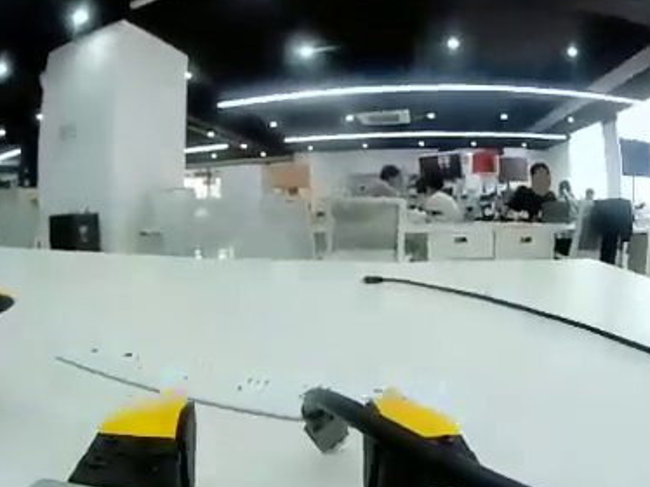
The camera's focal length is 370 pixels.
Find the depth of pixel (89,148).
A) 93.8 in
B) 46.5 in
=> A
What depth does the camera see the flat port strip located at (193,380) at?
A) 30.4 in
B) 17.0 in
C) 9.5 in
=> C
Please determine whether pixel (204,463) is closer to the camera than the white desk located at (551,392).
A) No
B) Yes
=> B
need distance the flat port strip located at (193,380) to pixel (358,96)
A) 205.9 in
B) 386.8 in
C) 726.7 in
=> A
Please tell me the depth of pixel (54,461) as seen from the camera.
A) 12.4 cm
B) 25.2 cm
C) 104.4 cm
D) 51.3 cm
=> A
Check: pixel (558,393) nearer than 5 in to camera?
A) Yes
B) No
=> B
